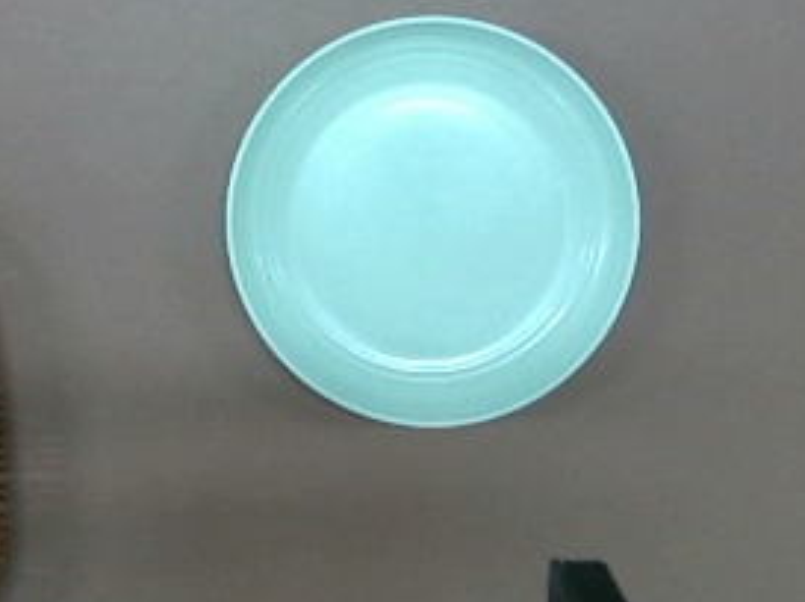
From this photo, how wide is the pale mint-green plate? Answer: 196 mm
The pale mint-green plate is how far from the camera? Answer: 565 mm
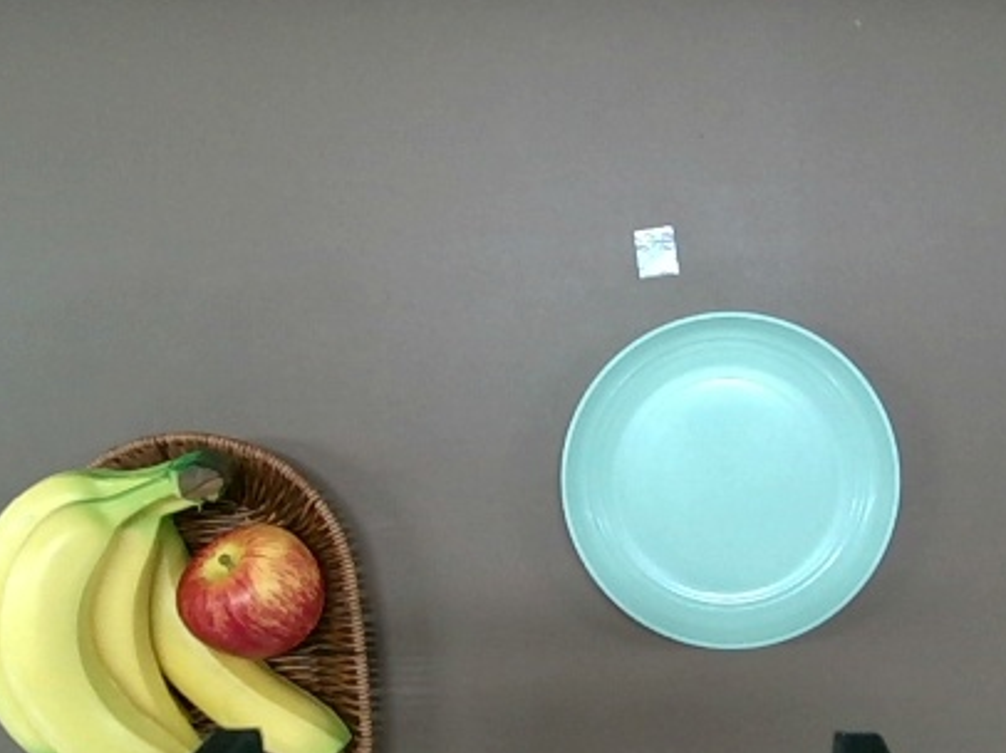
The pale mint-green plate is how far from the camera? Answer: 580 mm
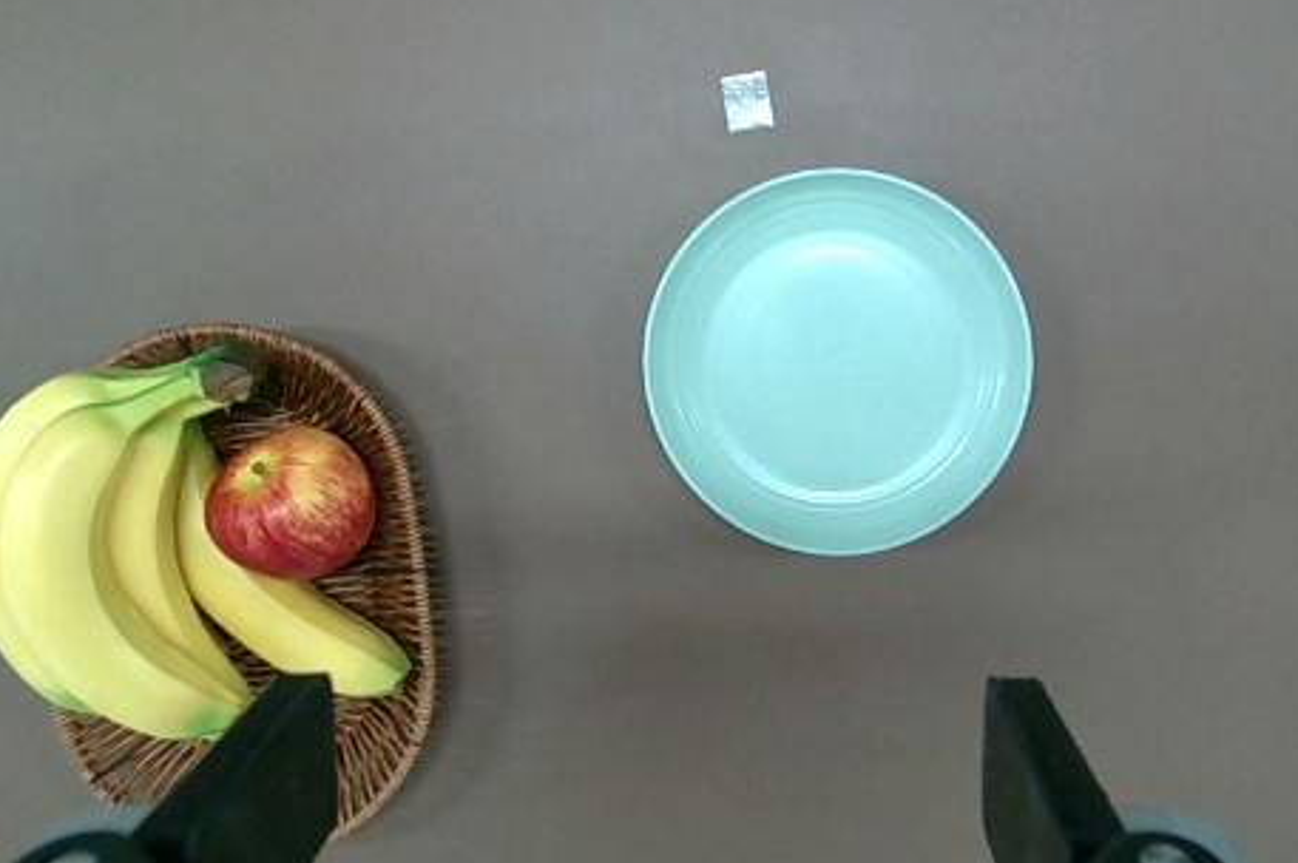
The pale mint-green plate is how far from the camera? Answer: 578 mm
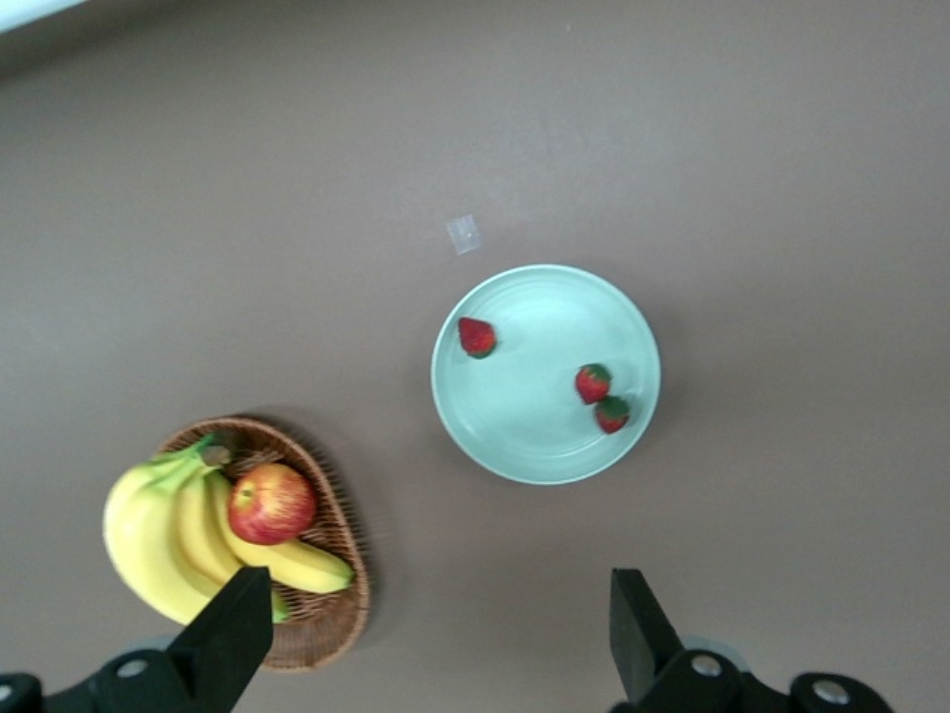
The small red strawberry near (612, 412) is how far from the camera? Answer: 497 mm
